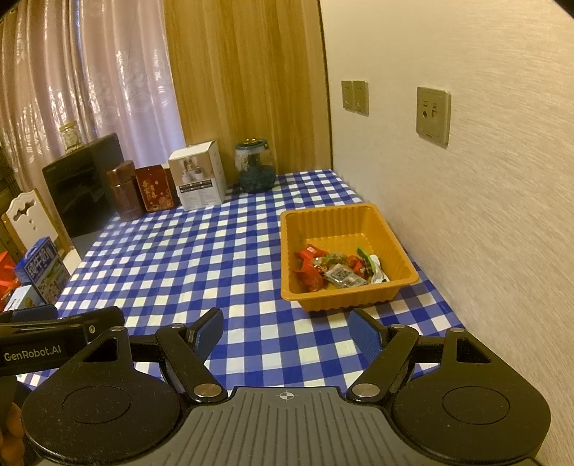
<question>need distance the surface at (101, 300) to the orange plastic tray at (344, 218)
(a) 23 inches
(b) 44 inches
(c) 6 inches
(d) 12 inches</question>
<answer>a</answer>
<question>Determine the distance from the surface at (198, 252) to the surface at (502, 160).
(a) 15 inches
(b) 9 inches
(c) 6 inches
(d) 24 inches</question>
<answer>d</answer>
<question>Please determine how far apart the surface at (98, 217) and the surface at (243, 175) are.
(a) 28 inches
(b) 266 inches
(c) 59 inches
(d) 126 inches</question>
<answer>a</answer>
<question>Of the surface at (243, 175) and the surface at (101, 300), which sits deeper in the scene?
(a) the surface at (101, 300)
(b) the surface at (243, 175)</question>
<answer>b</answer>
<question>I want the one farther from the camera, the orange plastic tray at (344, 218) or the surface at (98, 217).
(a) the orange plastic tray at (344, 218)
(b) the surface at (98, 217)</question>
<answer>b</answer>
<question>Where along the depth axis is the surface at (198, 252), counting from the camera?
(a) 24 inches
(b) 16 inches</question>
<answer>a</answer>
